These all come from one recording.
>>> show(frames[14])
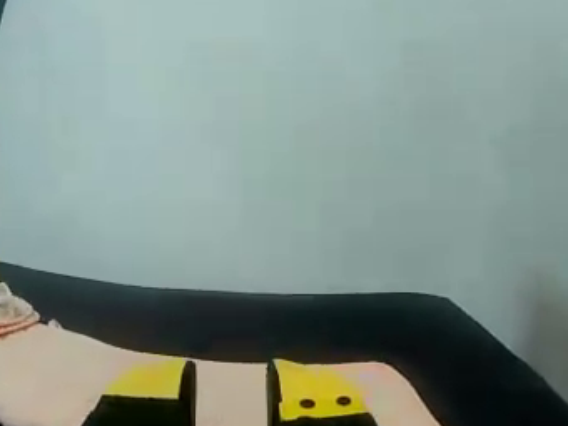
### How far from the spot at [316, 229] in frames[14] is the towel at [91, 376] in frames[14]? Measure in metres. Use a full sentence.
The estimated distance from the spot at [316, 229] in frames[14] to the towel at [91, 376] in frames[14] is 0.449 meters.

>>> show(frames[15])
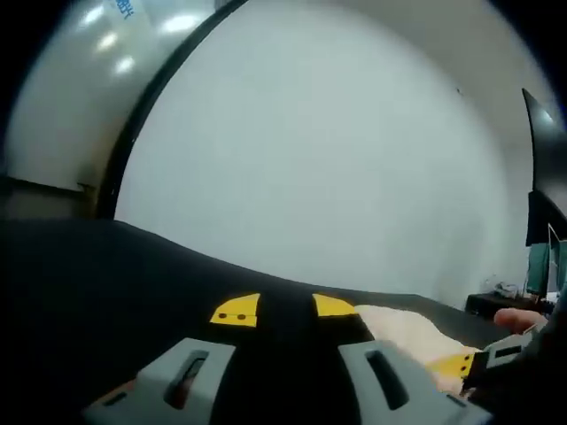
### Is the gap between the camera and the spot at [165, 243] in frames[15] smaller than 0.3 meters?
no

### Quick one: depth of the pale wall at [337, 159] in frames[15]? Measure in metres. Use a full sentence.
The pale wall at [337, 159] in frames[15] appears at a camera distance of 0.559 meters.

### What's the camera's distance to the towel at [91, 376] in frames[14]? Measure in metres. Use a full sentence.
The towel at [91, 376] in frames[14] appears at a camera distance of 0.212 meters.

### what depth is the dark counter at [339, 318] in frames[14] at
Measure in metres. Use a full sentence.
The dark counter at [339, 318] in frames[14] lies at roughly 0.438 meters from the camera.

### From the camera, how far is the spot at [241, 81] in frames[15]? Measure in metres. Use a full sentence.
Along the camera's viewing axis, the spot at [241, 81] in frames[15] is 0.503 meters out.

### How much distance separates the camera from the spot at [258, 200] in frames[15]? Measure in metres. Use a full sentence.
Seen from the camera, the spot at [258, 200] in frames[15] lies at a depth of 0.515 meters.

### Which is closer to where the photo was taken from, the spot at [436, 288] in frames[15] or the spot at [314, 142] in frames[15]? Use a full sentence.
Between the spot at [436, 288] in frames[15] and the spot at [314, 142] in frames[15], the one that comes first in depth is the spot at [314, 142] in frames[15].

